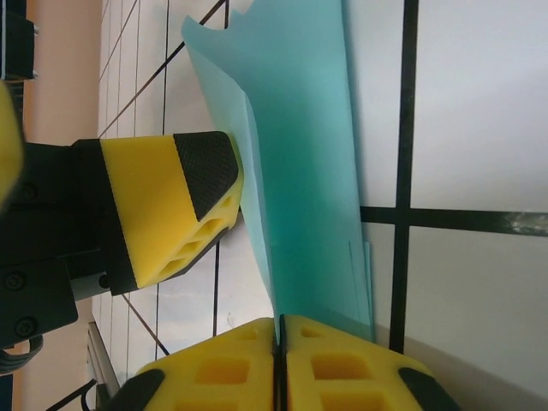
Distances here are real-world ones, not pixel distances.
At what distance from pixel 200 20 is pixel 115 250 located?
13.9 cm

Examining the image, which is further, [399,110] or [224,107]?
[224,107]

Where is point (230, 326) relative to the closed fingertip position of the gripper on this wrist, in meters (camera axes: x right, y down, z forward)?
(-0.021, 0.017, 0.055)

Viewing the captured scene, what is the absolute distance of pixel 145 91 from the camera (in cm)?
29.0

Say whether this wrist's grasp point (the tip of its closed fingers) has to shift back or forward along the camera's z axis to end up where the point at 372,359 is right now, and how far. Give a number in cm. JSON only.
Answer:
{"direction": "back", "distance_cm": 2.7}

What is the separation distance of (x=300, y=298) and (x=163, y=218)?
0.051 metres

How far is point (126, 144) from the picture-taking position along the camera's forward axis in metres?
0.112

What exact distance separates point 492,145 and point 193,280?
0.524ft

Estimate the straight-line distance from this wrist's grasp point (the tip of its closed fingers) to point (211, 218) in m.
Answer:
0.042

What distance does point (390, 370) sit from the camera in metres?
0.061

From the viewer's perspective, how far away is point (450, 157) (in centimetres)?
6.9

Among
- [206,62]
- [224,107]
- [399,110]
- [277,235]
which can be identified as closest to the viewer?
[399,110]

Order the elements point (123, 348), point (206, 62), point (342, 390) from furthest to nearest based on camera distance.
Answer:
point (123, 348), point (206, 62), point (342, 390)

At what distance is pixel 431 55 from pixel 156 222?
9.1cm

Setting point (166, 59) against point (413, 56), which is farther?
point (166, 59)

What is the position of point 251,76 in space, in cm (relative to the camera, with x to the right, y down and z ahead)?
(-0.9, -5.1, 12.9)

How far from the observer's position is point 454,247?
0.224ft

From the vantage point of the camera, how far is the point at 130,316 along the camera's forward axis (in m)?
0.323

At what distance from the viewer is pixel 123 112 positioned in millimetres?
377

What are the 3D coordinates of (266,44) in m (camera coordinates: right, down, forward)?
(-0.003, -0.060, 0.124)

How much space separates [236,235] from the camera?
14.6 cm

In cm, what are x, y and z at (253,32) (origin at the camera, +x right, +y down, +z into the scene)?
(-0.8, -6.9, 13.2)

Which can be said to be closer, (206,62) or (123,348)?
(206,62)

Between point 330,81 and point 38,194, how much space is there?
4.13 inches

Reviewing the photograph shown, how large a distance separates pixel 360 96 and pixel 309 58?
25 millimetres

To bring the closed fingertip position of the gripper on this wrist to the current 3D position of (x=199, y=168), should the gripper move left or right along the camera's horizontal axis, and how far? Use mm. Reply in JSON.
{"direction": "left", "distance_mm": 25}

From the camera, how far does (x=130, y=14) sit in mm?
361
